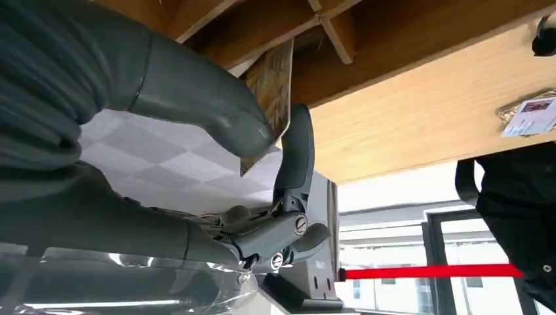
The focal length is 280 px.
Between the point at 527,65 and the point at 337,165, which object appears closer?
the point at 527,65

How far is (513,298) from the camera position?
2.734 metres

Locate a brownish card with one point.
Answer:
[272,79]

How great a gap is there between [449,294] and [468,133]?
3.232 meters

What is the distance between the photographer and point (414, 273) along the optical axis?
1274mm

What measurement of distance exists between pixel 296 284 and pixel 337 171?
2.518 feet

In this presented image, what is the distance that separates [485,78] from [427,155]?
19.6 cm

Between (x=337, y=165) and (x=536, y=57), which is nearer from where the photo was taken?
(x=536, y=57)

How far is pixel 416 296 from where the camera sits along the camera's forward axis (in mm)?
3203

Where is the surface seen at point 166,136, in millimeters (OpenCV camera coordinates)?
(-828, -173, 2098)

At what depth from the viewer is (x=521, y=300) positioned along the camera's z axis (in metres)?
2.656

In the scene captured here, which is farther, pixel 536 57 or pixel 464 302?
pixel 464 302

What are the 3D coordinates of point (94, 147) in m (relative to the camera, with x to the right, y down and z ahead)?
(-1.560, -0.098, 2.389)

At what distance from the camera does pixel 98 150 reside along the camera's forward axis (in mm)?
2419

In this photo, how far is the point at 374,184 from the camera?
2695mm

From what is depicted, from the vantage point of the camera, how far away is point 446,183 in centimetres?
253.4

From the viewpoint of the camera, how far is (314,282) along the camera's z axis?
3.788 feet

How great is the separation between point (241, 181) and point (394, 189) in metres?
1.505
